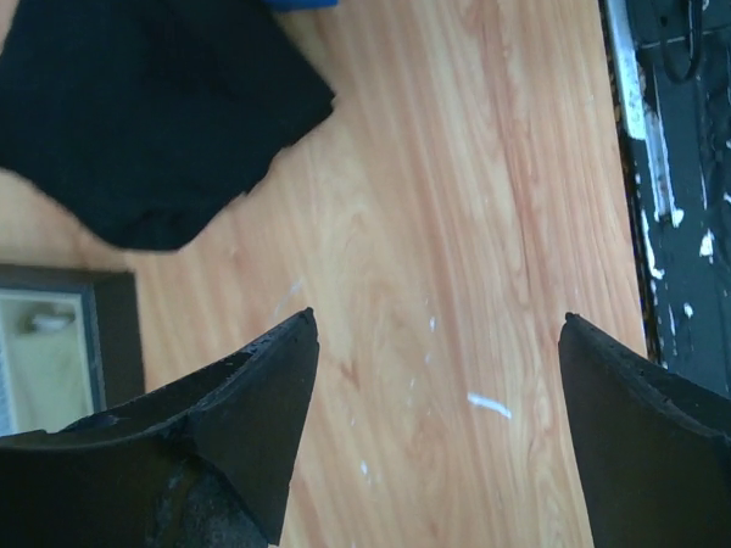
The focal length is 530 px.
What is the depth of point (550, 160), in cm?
32.8
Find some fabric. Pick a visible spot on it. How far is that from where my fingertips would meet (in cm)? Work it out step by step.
Where the fingertips would meet: pixel (438, 322), depth ~ 14.9 cm
Fabric: pixel (151, 91), depth ~ 29.9 cm
Forward = object depth - fingertip depth = 29.9 - 14.9 = 15.0 cm
Right of the fingertips ~ -16.6 cm
Down from the fingertips ~ -11.4 cm
Total distance = sqrt(forward**2 + right**2 + down**2) = sqrt(15.0**2 + (-16.6)**2 + (-11.4)**2) = 25.1 cm
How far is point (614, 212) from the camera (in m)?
0.332
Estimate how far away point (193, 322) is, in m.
0.373
